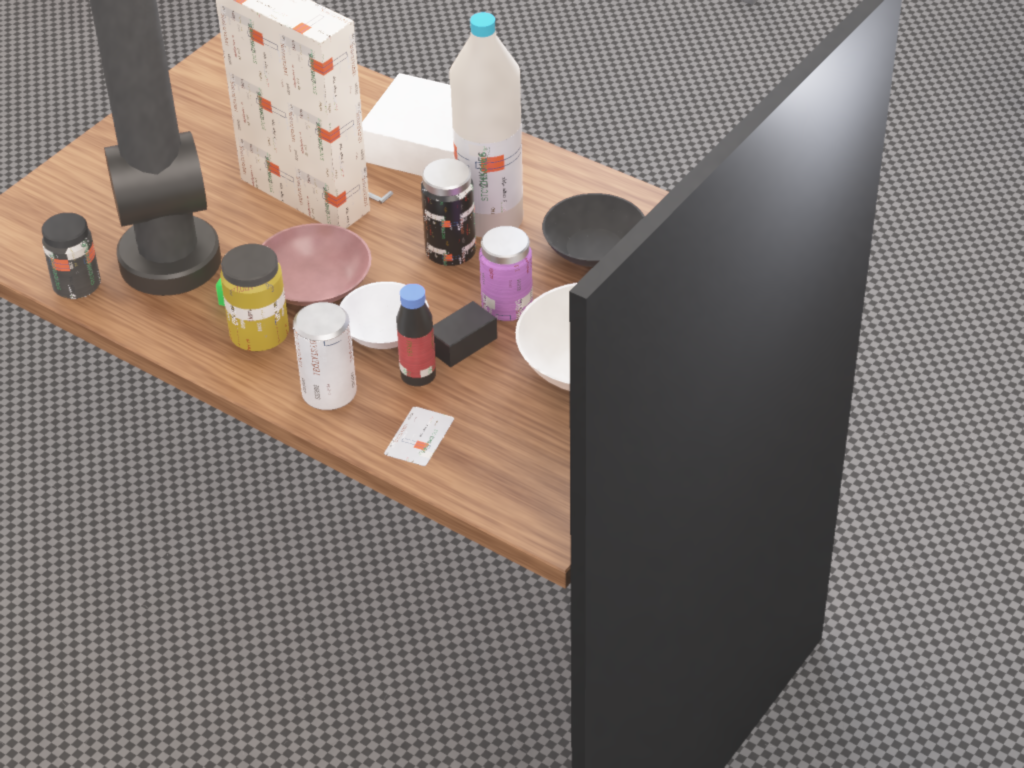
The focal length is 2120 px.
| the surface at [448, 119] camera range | 287 cm |
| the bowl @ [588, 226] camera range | 277 cm |
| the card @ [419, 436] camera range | 251 cm |
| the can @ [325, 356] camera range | 248 cm |
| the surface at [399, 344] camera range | 254 cm |
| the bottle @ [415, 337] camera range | 252 cm |
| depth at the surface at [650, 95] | 424 cm |
